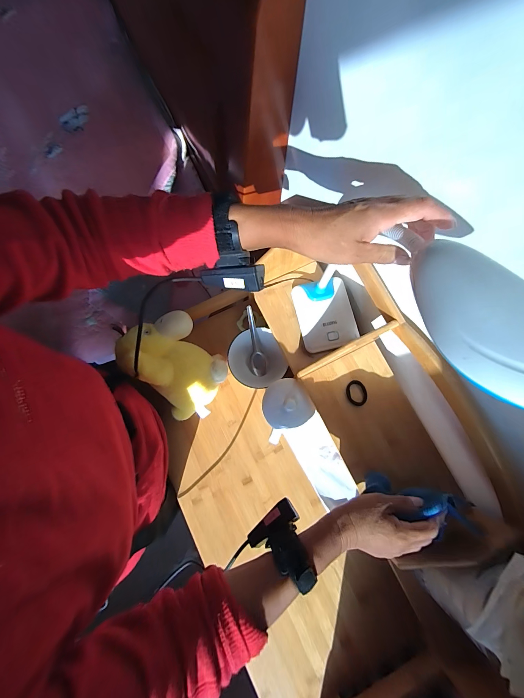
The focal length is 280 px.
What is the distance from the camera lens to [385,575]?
1.839 ft

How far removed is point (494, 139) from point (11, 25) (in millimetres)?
1710

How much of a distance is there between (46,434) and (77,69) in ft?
4.554

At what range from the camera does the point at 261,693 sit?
52.6 cm

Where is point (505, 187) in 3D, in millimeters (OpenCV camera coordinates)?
(217, -144, 253)

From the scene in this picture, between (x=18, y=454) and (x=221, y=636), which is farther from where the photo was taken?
(x=221, y=636)

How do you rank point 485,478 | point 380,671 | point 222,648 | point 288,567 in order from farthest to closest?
point 380,671 → point 485,478 → point 288,567 → point 222,648

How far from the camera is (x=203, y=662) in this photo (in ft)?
0.838

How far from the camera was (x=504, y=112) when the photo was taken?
0.235 metres

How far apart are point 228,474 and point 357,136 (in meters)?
0.628

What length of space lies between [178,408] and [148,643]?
0.349 meters

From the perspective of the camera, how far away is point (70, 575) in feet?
0.713

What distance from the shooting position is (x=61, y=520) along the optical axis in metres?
0.207

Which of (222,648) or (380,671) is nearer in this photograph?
(222,648)

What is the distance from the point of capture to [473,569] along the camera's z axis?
15.34 inches

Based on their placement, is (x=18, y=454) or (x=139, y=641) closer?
(x=18, y=454)

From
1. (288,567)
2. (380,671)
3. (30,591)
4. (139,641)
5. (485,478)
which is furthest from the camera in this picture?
(380,671)

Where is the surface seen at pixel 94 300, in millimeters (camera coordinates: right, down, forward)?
(-508, -147, 857)

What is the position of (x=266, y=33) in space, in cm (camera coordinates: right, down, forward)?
(0.6, -42.7, 38.3)

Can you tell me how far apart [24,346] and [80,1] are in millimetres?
1565

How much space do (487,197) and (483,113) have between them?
0.069 m

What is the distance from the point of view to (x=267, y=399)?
525 mm

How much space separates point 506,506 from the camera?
429 mm
